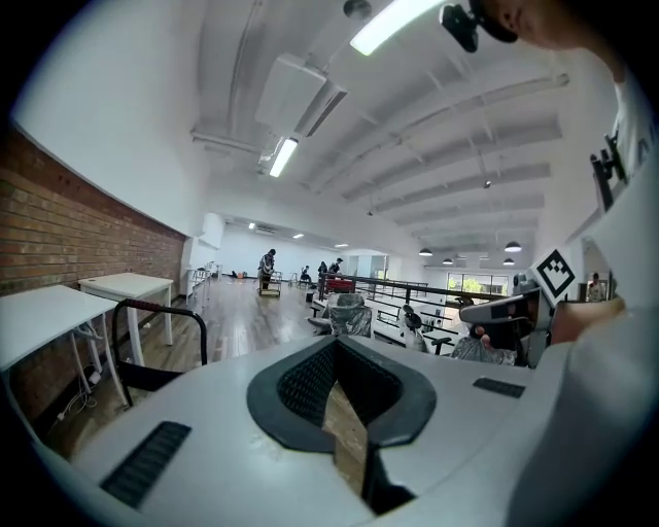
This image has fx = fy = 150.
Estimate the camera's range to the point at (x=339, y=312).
Maybe 1.77 metres.

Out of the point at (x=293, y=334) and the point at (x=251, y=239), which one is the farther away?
The point at (x=251, y=239) lies farther out.

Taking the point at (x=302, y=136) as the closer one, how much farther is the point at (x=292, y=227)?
The gap is 2.33 metres.

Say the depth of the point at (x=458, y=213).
About 4.10 metres.

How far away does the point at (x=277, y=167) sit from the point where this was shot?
The camera is 2.42 metres from the point at (x=277, y=167).

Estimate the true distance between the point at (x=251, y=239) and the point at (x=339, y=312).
I'd say 4.96 metres.

